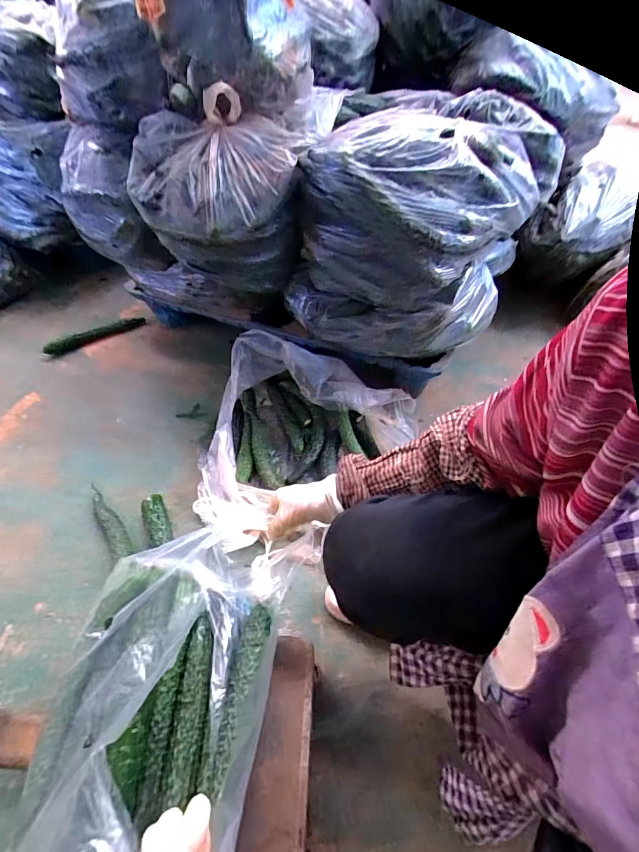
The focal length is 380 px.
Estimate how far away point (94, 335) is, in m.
1.23
